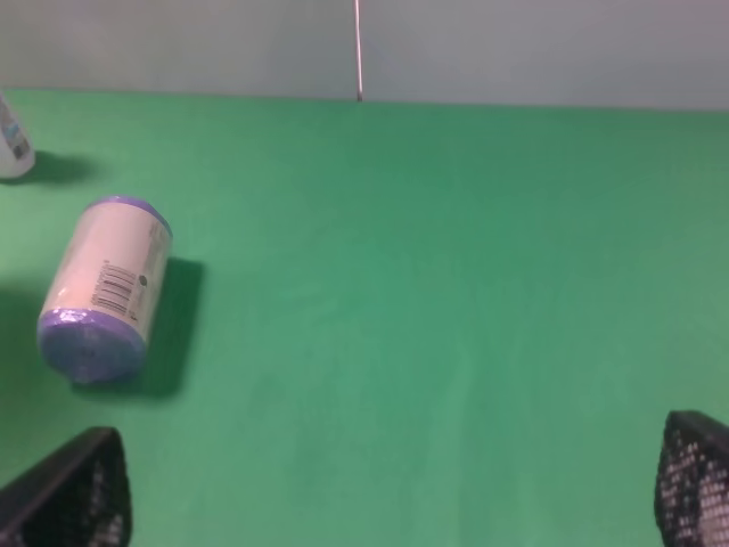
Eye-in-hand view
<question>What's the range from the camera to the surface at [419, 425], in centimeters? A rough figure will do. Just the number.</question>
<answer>42</answer>
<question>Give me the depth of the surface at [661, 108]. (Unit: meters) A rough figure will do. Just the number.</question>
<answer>0.66</answer>
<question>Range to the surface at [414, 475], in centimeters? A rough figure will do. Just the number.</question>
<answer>40</answer>
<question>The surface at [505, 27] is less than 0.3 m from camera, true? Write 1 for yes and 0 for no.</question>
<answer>0</answer>
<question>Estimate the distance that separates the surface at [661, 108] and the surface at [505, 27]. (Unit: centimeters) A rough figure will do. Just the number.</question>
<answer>17</answer>
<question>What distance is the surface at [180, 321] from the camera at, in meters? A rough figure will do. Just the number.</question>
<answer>0.48</answer>
